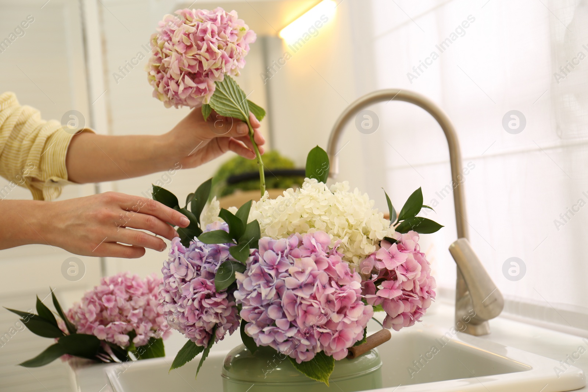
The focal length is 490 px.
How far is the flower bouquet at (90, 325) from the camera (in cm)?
77.2
